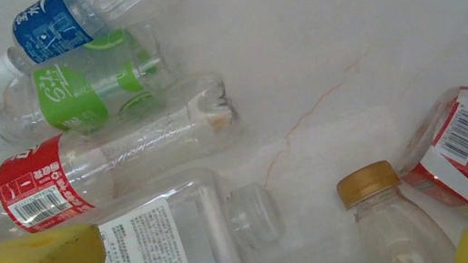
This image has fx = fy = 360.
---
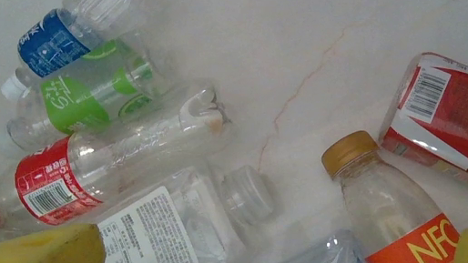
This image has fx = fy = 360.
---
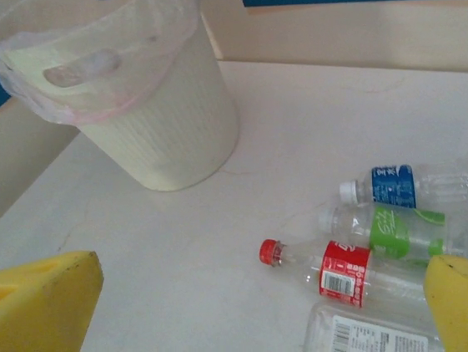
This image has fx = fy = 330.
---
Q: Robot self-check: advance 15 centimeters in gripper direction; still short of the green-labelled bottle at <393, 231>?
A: yes
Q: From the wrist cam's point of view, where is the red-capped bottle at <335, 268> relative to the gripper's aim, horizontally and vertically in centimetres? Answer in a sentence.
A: Depth aside, aligning with the red-capped bottle at <335, 268> needs a move of 7.8 centimeters to the right and 19.3 centimeters down.
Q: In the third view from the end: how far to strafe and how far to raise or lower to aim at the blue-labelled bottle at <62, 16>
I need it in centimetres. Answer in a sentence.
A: Depth aside, aligning with the blue-labelled bottle at <62, 16> needs a move of 16.3 centimeters to the left and 1.9 centimeters up.
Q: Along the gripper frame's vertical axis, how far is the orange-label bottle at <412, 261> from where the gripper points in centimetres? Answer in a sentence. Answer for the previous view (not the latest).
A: The gripper-frame vertical offset from the gripper line to the orange-label bottle at <412, 261> comes out to 9.4 centimeters down.
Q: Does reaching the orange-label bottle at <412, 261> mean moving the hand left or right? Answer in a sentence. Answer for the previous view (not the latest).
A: Relative to the gripper, the orange-label bottle at <412, 261> is on the right.
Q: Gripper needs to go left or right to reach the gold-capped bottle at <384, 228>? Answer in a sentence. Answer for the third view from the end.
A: With the gripper as reference, the gold-capped bottle at <384, 228> sits to the right.
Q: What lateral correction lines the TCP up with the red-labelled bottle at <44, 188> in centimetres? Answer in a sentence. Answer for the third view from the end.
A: The sideways correction needed to align the end effector with the red-labelled bottle at <44, 188> is 15.3 centimeters to the left.
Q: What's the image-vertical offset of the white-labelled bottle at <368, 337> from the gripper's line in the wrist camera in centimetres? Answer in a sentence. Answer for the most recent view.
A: On the wrist cam picture, the white-labelled bottle at <368, 337> is away from where the fingers aim, vertically, by 22.2 centimeters down.
